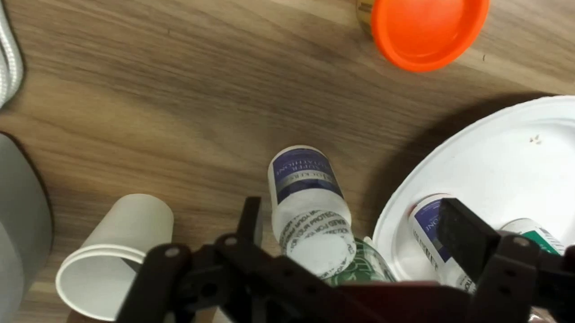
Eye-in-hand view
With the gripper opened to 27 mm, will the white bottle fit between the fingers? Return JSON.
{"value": false}

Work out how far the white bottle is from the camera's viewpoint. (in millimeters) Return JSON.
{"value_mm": 175}

